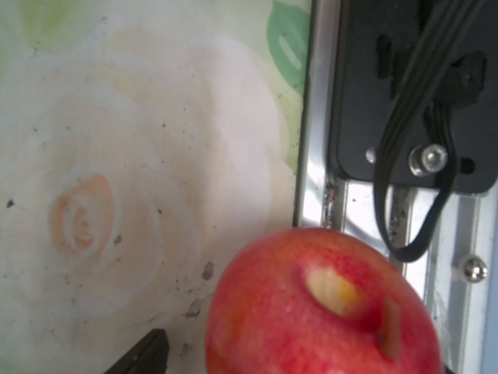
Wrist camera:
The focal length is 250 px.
<question>How far apart sideways are the gripper tips and the apple @ (x=323, y=352), and in what direction?</question>
<answer>0.4 in right.</answer>
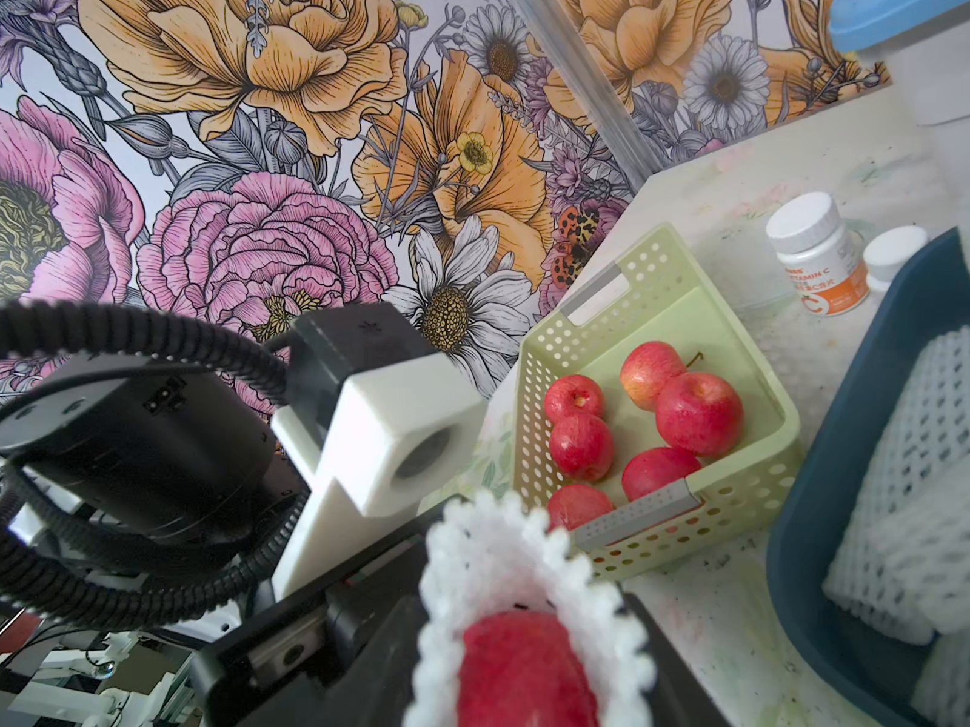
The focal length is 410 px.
<question>How far apart sideways are the gripper tips and the bare red apple @ (x=655, y=365), and in what direction?</question>
<answer>4.5 in right.</answer>
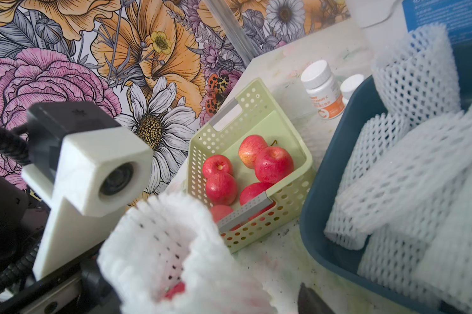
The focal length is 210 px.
<question>How far apart sideways are the gripper tips and the pale green basket @ (x=261, y=119), and in what direction?</question>
<answer>3.1 in right.</answer>
